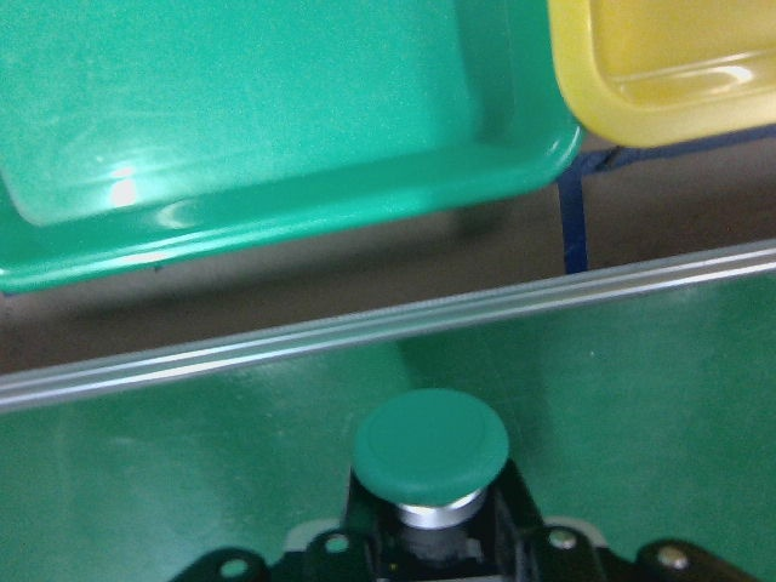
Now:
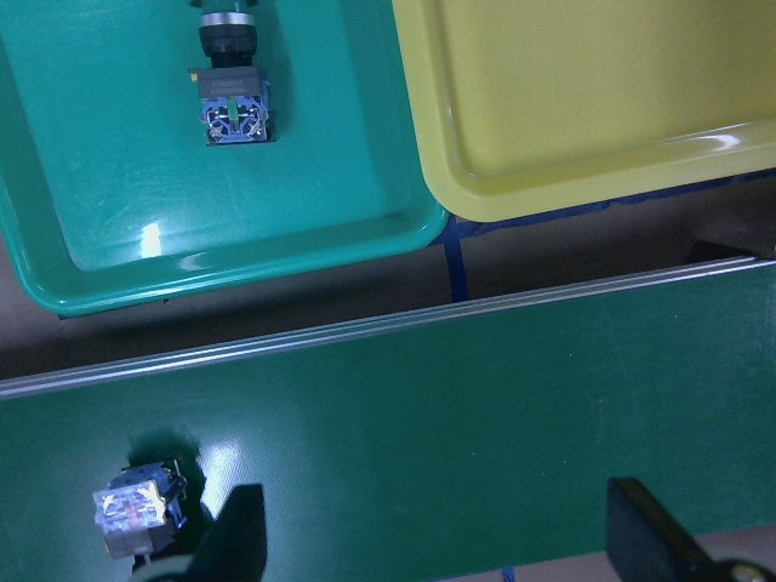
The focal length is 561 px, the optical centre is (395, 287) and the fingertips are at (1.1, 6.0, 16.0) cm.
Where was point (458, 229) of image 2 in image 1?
[581, 163]
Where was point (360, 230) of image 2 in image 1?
[447, 162]
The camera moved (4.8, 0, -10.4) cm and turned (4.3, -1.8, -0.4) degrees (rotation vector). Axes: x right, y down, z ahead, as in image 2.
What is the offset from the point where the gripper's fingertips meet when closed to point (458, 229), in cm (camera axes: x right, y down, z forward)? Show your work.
Same point in image 1: (581, 163)
Lens distortion: small
With the camera's turn undone = (581, 163) rotated by (-4.3, 1.8, 0.4) degrees = (599, 207)
Disparity in x = 599 - 458 = 141 px
Pixels from centre = 599 - 395 = 204 px
Depth = (focal length * move right - pixels from centre * move ahead) / disparity = (561 * 4.8 - 204 * (-10.4)) / 141 = (2692.8 - (-2121.6)) / 141 = 4814.4 / 141 = 34.1 cm
Right of the camera = (x - centre x) * depth / focal length = (458 - 395) * 34.1 / 561 = 3.8 cm
Down from the camera = (y - centre y) * depth / focal length = (229 - 287) * 34.1 / 561 = -3.5 cm
From the fingertips = (right, down, depth) - fingertips = (3.8, -3.5, 34.1) - (1.1, 6.0, 16.0) = (2.7, -9.5, 18.1) cm
Between the fingers? no
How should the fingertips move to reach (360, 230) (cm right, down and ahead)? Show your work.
Same point in image 1: (447, 162)
Lens distortion: small
With the camera's turn undone = (447, 162) rotated by (-4.3, 1.8, 0.4) degrees = (465, 206)
Disparity in x = 465 - 360 = 105 px
Pixels from centre = 465 - 395 = 70 px
Depth = (focal length * move right - pixels from centre * move ahead) / disparity = (561 * 4.8 - 70 * (-10.4)) / 105 = (2692.8 - (-728)) / 105 = 3420.8 / 105 = 32.6 cm
Right of the camera = (x - centre x) * depth / focal length = (360 - 395) * 32.6 / 561 = -2.0 cm
Down from the camera = (y - centre y) * depth / focal length = (230 - 287) * 32.6 / 561 = -3.3 cm
From the fingertips = (right, down, depth) - fingertips = (-2.0, -3.3, 32.6) - (1.1, 6.0, 16.0) = (-3.1, -9.3, 16.6) cm
Between the fingers? no
